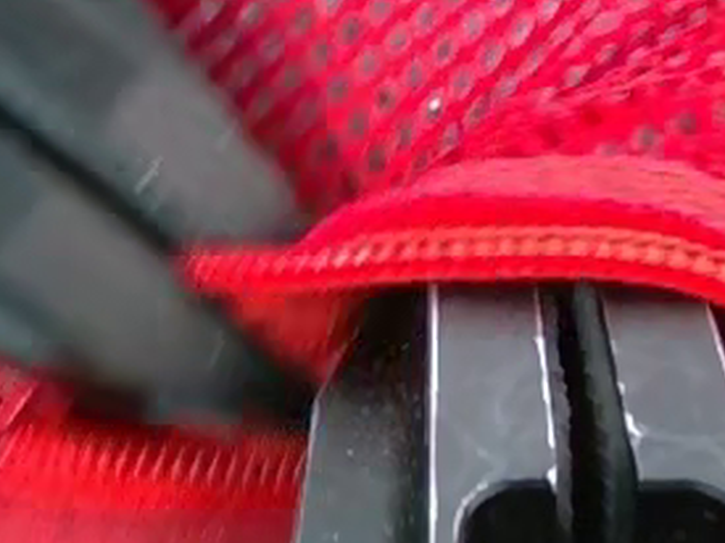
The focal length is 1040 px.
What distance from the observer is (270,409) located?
81mm

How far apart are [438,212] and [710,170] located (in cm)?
3.6

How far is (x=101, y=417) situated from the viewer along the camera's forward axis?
88 mm

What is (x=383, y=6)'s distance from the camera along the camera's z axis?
11.3 centimetres

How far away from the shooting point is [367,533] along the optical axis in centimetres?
6.1

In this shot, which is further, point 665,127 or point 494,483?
point 665,127

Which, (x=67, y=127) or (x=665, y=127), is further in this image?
(x=665, y=127)

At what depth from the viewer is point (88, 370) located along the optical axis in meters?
0.075

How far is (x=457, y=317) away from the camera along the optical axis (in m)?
0.067

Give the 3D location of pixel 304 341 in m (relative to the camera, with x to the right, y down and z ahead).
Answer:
(-0.004, 0.005, 0.079)

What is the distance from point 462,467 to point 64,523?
1.70 inches

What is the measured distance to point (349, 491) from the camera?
0.063 m

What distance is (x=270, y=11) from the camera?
11.3 centimetres

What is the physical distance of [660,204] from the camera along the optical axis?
0.070 metres

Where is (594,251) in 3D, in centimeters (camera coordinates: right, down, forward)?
(1.5, -0.1, 6.7)

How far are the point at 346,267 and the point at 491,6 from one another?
5.1cm

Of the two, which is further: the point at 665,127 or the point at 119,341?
the point at 665,127

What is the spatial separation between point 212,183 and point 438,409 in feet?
0.087

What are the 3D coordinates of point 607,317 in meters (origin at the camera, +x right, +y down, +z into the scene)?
(0.016, 0.003, 0.066)

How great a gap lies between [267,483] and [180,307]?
0.018 metres
